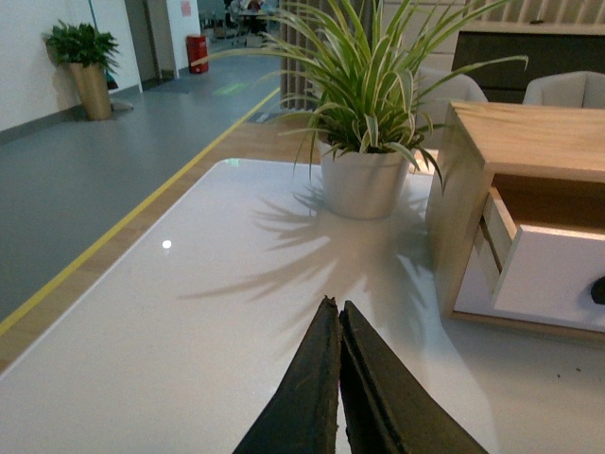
Distance of the drawer at (552,274) from the gripper fingertips? Answer in a sentence.
Distance from the claw tips to the drawer at (552,274) is estimated at 260 millimeters.
